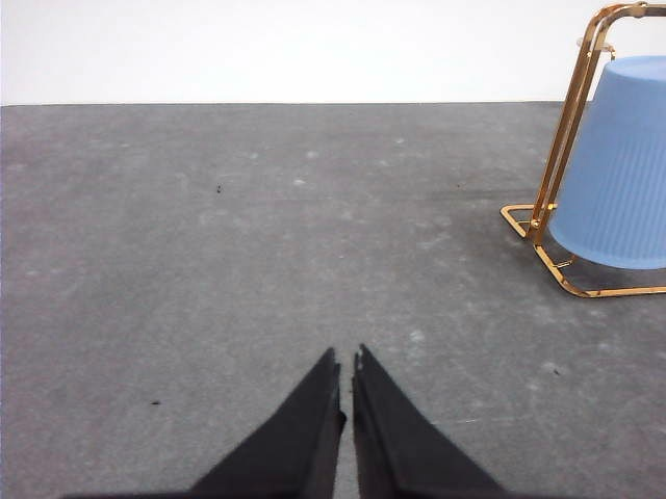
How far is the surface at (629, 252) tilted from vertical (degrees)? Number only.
14

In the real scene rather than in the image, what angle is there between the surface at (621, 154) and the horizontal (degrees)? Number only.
88

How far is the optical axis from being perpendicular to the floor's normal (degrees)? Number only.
33

